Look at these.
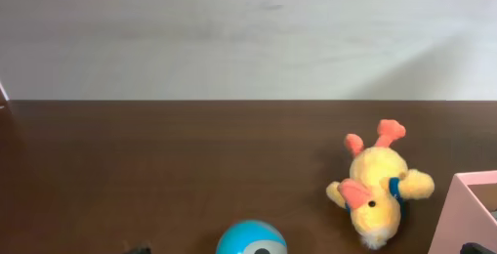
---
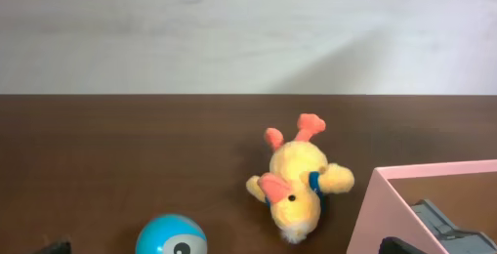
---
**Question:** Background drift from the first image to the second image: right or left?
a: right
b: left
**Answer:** b

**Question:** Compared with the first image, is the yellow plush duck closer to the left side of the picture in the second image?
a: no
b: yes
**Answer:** b

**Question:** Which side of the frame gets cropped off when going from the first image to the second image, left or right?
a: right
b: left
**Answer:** b

